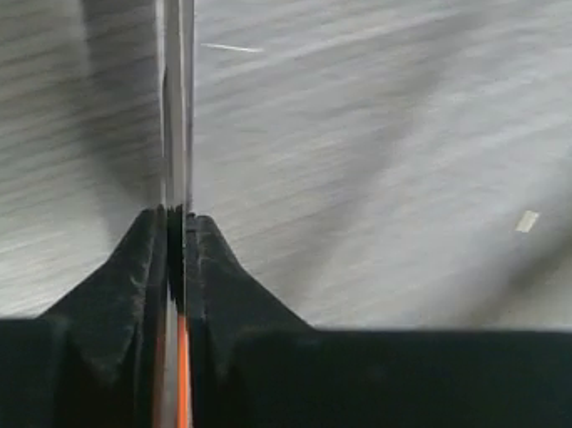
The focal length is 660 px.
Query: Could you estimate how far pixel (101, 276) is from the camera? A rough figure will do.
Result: In camera coordinates, pixel (101, 276) has a depth of 100 millimetres.
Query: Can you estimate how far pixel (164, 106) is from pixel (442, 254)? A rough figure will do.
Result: The distance separating pixel (442, 254) and pixel (164, 106) is roughly 126 millimetres.
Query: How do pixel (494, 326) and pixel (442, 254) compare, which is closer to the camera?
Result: For pixel (494, 326) versus pixel (442, 254), closer to the camera is pixel (442, 254).
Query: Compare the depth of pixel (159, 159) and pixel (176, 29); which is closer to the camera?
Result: Measured from the camera, the closer of pixel (159, 159) and pixel (176, 29) is pixel (176, 29).
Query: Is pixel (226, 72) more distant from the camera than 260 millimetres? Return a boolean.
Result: false
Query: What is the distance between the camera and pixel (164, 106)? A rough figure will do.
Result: Pixel (164, 106) is at a depth of 137 millimetres.
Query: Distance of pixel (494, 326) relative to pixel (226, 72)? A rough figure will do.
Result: Pixel (494, 326) lies at a distance from pixel (226, 72) of about 192 millimetres.
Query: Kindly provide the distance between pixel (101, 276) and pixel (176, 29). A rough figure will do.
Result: The distance of pixel (101, 276) from pixel (176, 29) is about 54 millimetres.
